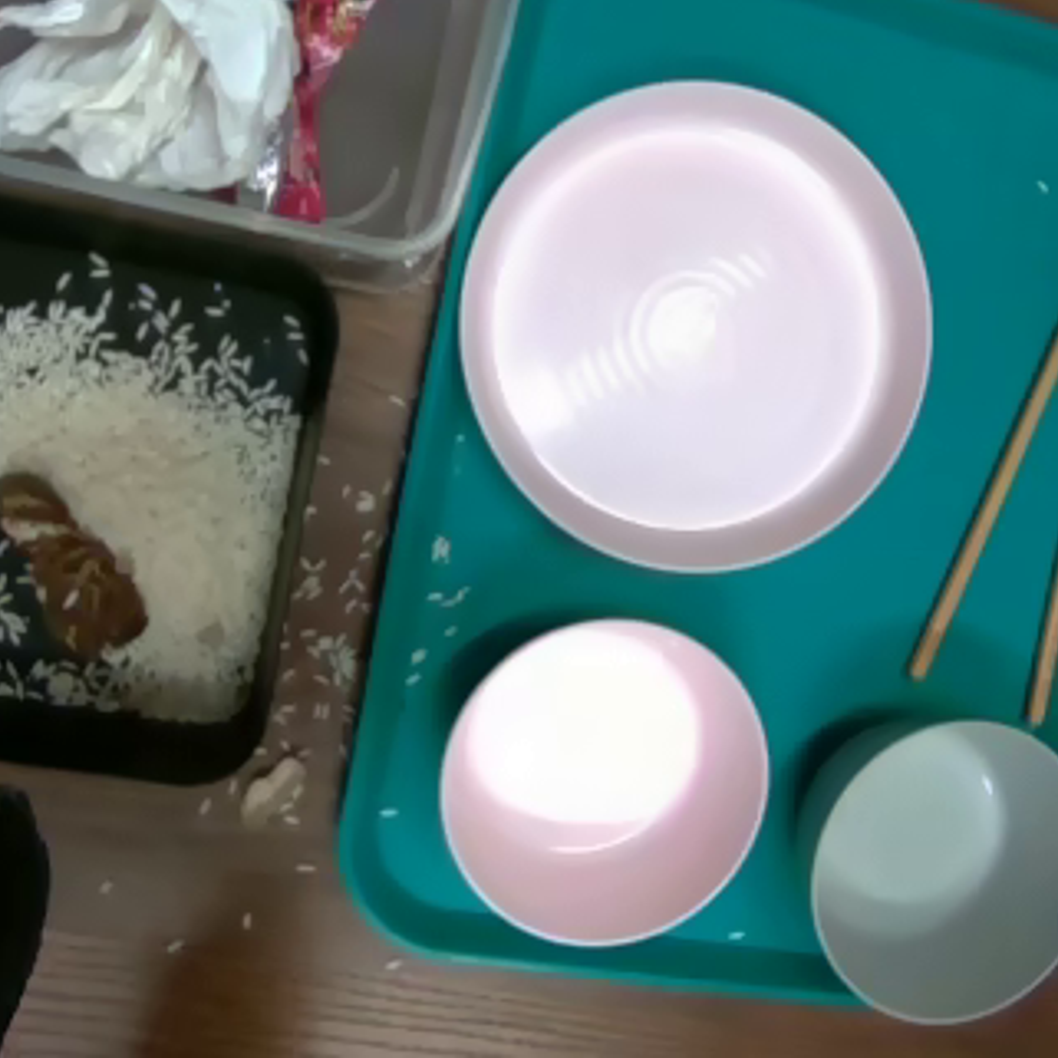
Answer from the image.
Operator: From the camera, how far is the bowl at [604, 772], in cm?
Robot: 42.6
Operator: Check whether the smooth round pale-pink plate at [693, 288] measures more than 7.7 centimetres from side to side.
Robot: Yep.
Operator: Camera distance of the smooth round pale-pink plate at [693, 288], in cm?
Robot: 42.1
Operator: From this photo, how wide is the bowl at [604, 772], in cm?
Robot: 11.9
